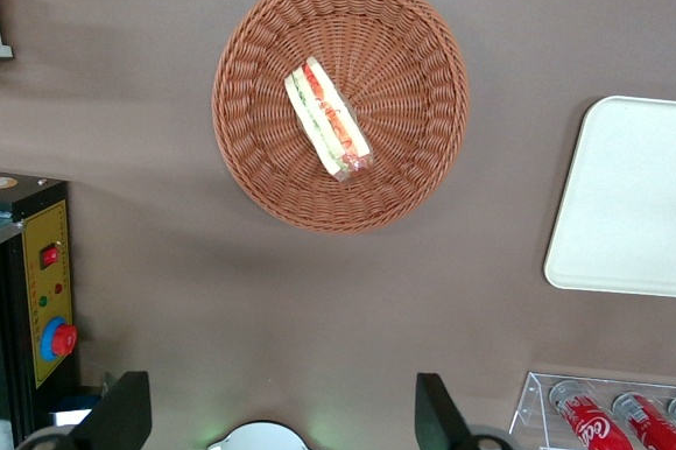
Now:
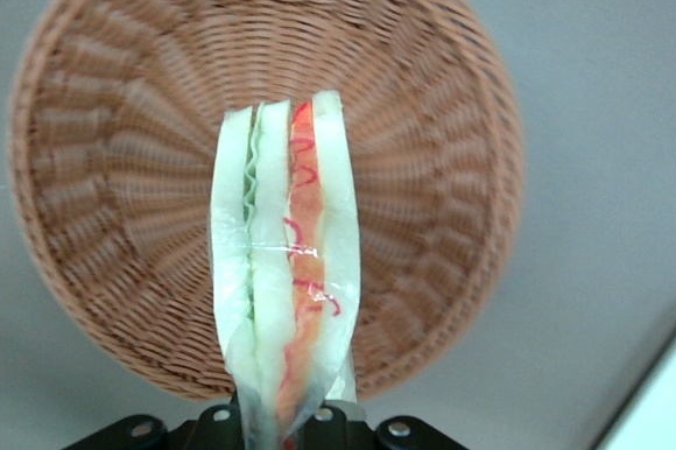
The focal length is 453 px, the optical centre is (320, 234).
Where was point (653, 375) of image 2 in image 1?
[574, 154]
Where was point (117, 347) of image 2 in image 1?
[288, 215]
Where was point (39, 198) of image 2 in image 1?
[233, 148]
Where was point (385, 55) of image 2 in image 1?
[380, 25]
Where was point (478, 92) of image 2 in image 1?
[430, 29]
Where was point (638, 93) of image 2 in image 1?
[514, 3]
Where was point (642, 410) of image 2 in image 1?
[576, 176]
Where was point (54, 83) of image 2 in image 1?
[229, 88]
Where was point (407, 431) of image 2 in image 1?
on the gripper
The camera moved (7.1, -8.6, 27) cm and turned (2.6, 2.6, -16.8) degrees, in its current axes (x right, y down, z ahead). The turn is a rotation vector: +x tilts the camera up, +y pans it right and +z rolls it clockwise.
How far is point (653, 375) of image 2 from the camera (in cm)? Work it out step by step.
In image 1: (574, 154)
Lens distortion: small
Corrected for the turn = (574, 154) rotated by (-2.6, -2.6, 16.8) degrees = (556, 248)
Disparity in y = 248 − 375 = -127 px
Pixels from centre = 248 − 234 = 14 px
Depth = (focal length × move down − pixels from centre × move ahead) / disparity = (453 × (-8.6) − 14 × 27) / (-127) = (-3895.8 − 378) / (-127) = -4273.8 / (-127) = 33.7 cm
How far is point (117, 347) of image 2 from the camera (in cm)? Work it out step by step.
In image 1: (288, 215)
Lens distortion: small
Corrected for the turn = (288, 215) rotated by (-2.6, -2.6, 16.8) degrees = (272, 224)
Disparity in x = 272 − 117 = 155 px
Pixels from centre = 272 − 320 = -48 px
Depth = (focal length × move right − pixels from centre × move ahead) / disparity = (453 × 7.1 − (-48) × 27) / 155 = (3216.3 − (-1296)) / 155 = 4512.3 / 155 = 29.1 cm
